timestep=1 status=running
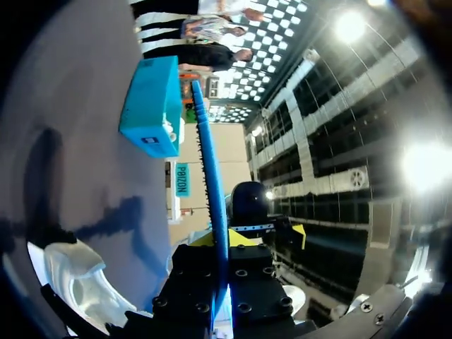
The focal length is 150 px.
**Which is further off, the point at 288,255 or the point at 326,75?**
point at 288,255

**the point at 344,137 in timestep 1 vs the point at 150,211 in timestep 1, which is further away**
point at 344,137 in timestep 1

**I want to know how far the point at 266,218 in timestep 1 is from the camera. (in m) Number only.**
0.26

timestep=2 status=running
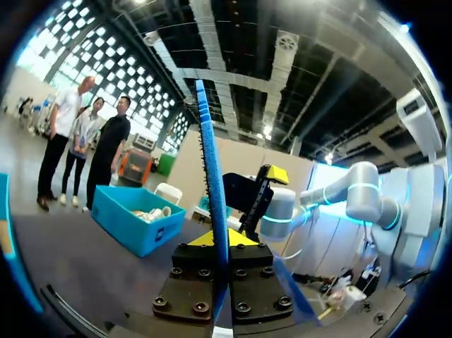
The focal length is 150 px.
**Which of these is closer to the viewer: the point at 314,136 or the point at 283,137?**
point at 314,136

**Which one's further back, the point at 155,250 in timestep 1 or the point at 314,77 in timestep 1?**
point at 314,77 in timestep 1

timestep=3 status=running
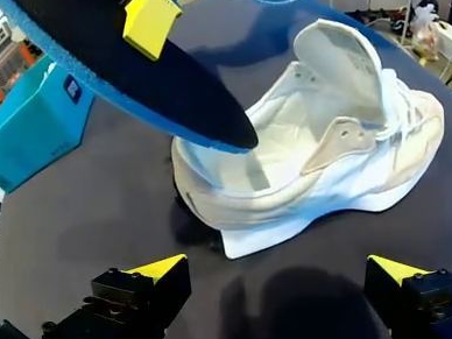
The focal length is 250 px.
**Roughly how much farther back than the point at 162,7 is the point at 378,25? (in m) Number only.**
1.70

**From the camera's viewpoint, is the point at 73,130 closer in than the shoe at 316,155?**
No

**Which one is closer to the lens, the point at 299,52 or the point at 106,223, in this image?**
point at 299,52

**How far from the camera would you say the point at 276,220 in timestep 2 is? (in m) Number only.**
0.40

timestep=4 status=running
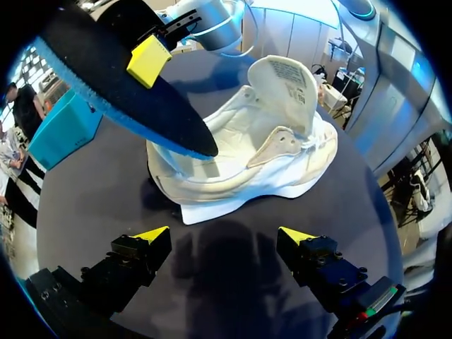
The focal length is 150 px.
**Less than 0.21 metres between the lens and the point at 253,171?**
Yes

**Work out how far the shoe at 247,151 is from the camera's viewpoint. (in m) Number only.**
0.20

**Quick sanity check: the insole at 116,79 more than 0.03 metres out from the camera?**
Yes

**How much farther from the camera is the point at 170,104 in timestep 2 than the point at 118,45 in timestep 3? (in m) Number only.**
7.00

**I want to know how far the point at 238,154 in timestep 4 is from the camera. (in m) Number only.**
0.20

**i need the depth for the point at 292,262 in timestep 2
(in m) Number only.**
1.83

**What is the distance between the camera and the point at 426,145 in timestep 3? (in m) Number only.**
0.17

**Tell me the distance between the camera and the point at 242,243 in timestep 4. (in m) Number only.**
0.17

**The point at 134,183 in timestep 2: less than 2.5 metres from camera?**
No

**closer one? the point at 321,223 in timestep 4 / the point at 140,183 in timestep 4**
point at 321,223 in timestep 4

